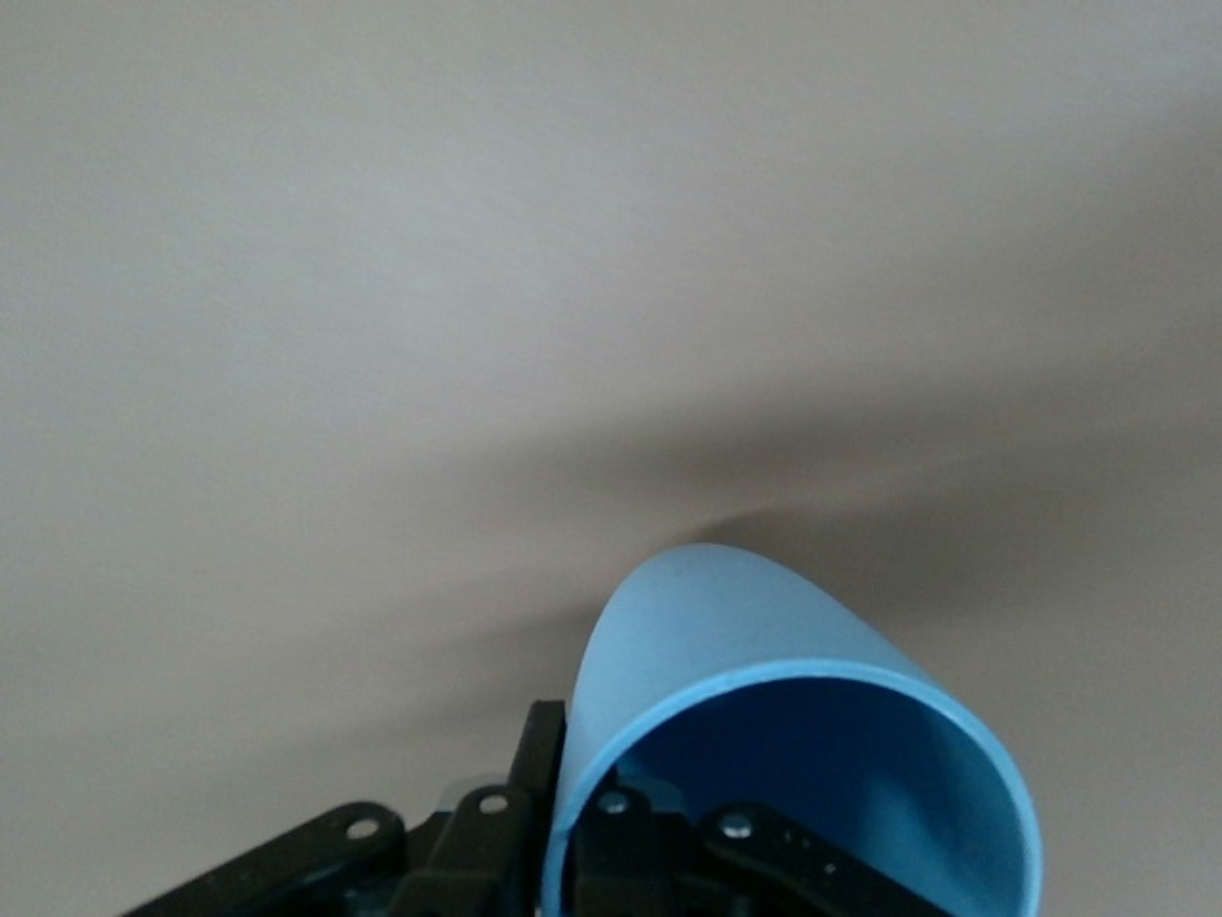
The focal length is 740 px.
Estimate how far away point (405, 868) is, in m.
0.11
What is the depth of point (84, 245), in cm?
24.8
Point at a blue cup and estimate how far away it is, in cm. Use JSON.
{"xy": [808, 746], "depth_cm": 20.1}
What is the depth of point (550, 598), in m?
0.28
